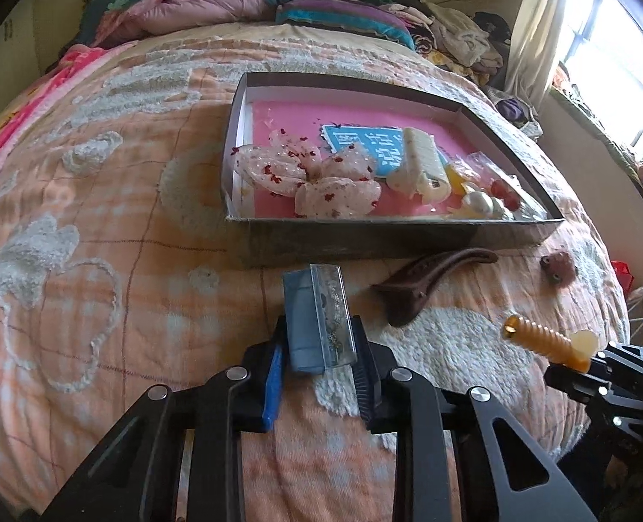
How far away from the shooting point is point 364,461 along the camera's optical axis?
99 mm

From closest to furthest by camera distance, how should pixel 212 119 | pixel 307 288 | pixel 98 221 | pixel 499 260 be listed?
pixel 307 288, pixel 98 221, pixel 499 260, pixel 212 119

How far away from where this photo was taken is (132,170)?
0.543 ft

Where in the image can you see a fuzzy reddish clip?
(558, 266)

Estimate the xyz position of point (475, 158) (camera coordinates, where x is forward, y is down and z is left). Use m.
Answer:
(0.207, -0.098, -0.147)

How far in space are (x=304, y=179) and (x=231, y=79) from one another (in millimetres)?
271

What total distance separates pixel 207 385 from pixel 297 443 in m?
0.06

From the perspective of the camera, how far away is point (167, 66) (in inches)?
12.27

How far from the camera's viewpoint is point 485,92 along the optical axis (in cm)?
110.7

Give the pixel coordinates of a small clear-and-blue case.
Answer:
[318, 318]

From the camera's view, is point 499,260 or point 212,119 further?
point 212,119

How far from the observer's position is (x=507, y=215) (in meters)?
0.16

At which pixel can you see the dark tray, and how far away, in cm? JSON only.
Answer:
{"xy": [403, 241], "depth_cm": 14.3}

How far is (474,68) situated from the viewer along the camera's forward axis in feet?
3.73

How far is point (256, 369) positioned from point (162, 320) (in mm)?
68

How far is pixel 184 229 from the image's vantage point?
14.5 cm

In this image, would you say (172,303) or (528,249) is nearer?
(172,303)

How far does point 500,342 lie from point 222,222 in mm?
204

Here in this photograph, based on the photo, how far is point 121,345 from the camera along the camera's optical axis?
10.1cm

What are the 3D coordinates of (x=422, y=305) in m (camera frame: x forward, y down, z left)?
(0.128, 0.023, -0.052)
